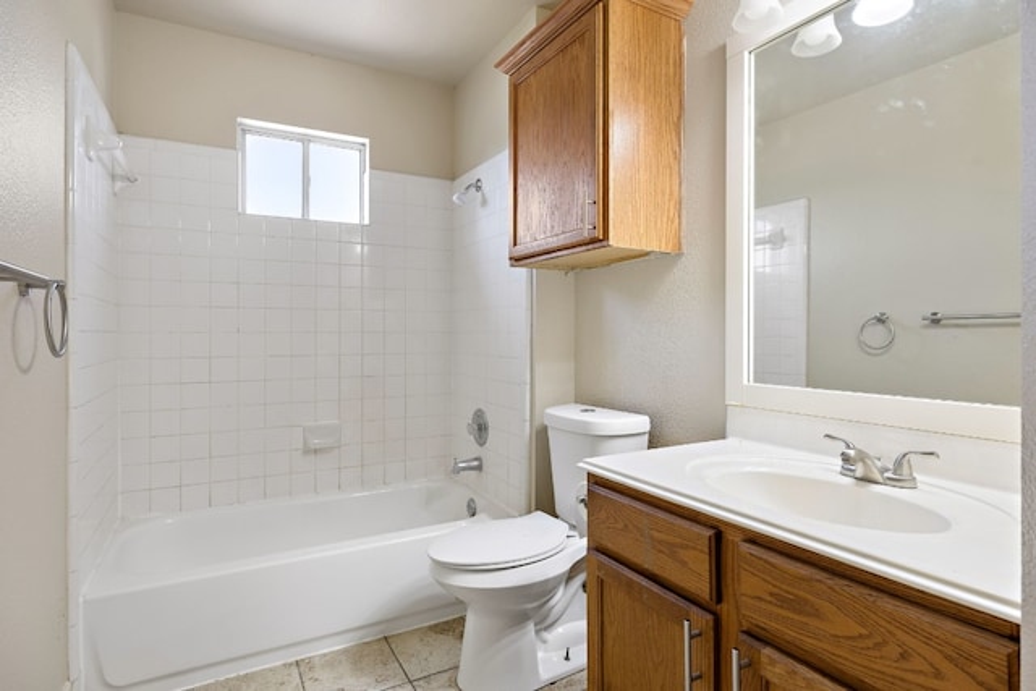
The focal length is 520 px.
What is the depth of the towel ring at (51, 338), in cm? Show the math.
Edges: (55, 281), (57, 358)
True size ≈ 18.2 cm
Size in pixels = √((57 - 55)² + (358 - 281)²) = 77 px
Depth = focal length · true size / size in pixels = 520 · 18.2 / 77 = 122.9 cm
